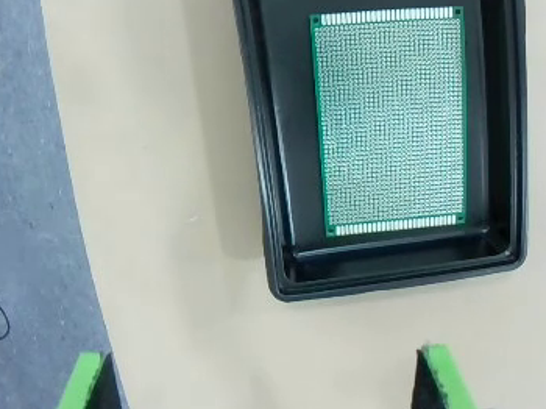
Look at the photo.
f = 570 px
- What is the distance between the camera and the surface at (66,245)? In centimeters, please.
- That's 127 cm.
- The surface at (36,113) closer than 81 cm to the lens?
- No
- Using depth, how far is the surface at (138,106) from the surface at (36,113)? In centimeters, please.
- Estimated: 100 cm.
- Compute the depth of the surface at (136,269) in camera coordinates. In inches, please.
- Its depth is about 13 in.
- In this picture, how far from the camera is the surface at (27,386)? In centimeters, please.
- About 143 cm.
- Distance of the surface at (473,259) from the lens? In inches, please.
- The surface at (473,259) sits about 11 in away.
